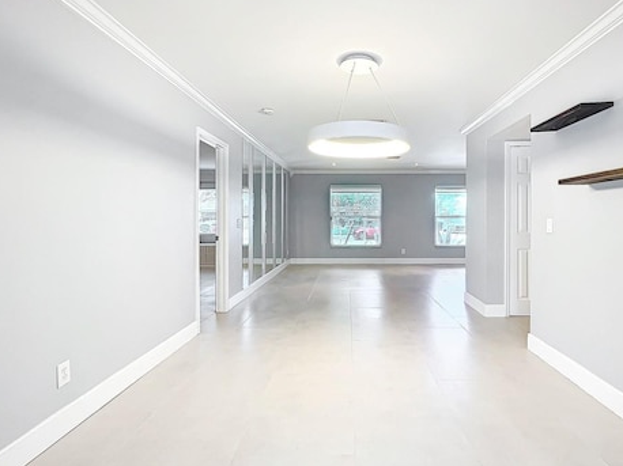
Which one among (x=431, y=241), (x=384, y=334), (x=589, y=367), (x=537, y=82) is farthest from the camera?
(x=431, y=241)

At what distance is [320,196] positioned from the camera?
1103 cm

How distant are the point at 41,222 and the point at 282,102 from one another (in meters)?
2.83

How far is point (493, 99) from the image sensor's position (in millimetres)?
4185

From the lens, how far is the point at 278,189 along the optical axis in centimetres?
934

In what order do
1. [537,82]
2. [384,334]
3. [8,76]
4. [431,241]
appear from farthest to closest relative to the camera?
[431,241]
[384,334]
[537,82]
[8,76]

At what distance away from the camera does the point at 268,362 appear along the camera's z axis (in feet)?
11.7

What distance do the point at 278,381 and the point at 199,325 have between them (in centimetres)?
168

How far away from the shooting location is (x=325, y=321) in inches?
194

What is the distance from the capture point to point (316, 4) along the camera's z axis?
2.41 m

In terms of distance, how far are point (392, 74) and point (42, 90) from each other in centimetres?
245

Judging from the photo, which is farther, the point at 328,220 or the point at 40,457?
the point at 328,220

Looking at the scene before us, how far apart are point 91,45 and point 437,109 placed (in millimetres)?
3405

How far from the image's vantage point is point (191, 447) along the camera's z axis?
229 cm

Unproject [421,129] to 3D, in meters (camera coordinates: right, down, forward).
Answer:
(1.54, -1.44, 5.84)

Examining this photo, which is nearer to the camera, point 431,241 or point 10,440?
point 10,440

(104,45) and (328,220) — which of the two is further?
(328,220)

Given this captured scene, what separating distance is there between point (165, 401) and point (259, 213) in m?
4.82

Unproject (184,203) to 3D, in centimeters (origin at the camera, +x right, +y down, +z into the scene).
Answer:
(-117, -28, 415)

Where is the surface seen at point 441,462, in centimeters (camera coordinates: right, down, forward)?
(62, 109, 202)

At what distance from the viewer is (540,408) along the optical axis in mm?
2553

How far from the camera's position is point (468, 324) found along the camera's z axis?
4.63 metres

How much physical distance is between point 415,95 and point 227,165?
96.3 inches
